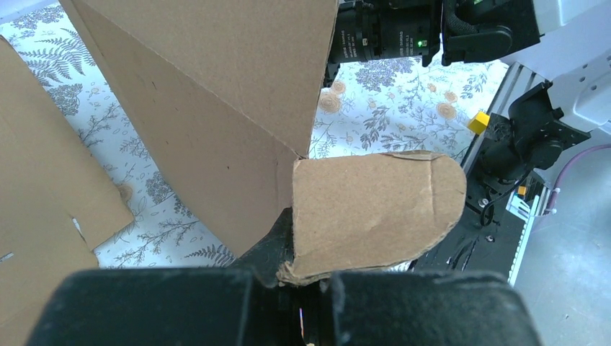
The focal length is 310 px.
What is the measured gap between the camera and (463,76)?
0.612 m

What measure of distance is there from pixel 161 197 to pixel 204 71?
305 mm

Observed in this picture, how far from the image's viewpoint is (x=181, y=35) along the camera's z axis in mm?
134

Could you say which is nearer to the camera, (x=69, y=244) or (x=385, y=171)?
(x=385, y=171)

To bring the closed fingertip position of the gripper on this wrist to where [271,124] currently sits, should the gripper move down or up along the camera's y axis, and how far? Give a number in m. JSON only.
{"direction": "up", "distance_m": 0.038}

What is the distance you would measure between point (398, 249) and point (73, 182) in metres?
0.427

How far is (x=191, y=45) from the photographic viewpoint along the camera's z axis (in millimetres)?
131

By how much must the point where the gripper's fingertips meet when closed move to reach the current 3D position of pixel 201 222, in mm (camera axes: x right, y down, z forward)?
(-126, 37, 227)

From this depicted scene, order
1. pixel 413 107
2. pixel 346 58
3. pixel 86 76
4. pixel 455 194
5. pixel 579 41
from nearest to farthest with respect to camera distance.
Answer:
pixel 455 194 → pixel 346 58 → pixel 86 76 → pixel 413 107 → pixel 579 41

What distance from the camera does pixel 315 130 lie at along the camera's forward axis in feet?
1.593

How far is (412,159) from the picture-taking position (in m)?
0.091

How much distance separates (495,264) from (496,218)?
2.81 inches

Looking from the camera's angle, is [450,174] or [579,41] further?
[579,41]

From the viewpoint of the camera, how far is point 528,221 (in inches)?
18.52

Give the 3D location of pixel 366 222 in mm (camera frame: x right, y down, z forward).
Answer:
(16, 13, 85)

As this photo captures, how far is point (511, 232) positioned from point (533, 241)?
0.123 ft

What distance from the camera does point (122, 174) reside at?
395mm

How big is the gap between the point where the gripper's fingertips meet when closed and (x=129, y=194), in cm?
32.2

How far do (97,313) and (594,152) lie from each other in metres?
0.775

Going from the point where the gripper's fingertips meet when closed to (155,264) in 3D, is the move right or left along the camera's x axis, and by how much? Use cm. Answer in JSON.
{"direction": "left", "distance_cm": 17.1}

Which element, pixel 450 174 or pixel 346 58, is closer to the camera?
pixel 450 174

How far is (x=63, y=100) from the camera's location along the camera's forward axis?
43.0 centimetres

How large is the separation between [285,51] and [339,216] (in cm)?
5.5

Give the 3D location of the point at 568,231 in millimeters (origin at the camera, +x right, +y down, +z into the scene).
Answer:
(405, 84, 475)

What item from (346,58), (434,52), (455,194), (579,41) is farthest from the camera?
(579,41)

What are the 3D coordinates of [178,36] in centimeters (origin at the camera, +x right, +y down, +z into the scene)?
(-5.7, -6.2, 13.5)

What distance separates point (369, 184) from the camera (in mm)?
90
